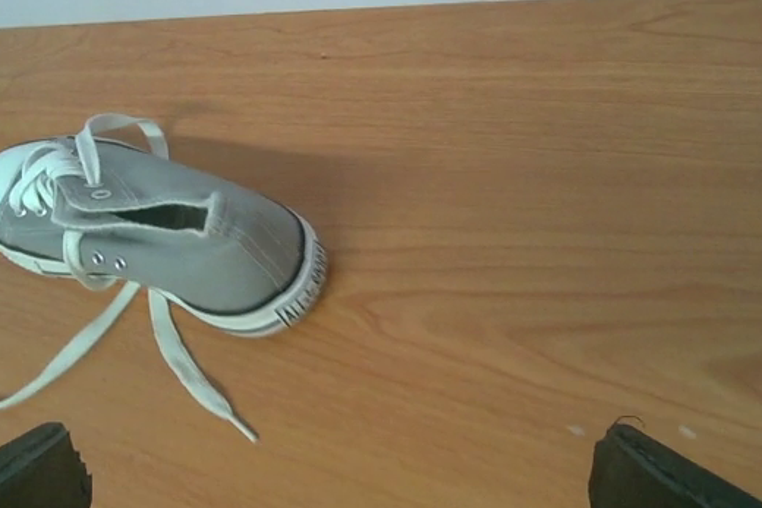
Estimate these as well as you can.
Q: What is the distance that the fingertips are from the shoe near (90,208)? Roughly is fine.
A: 21 centimetres
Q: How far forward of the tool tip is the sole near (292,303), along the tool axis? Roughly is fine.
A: 15 centimetres
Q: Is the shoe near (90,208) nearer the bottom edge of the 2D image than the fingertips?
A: no
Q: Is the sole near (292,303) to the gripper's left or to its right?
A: left
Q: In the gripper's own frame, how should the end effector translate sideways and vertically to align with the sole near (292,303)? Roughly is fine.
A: 2 centimetres left, 6 centimetres down
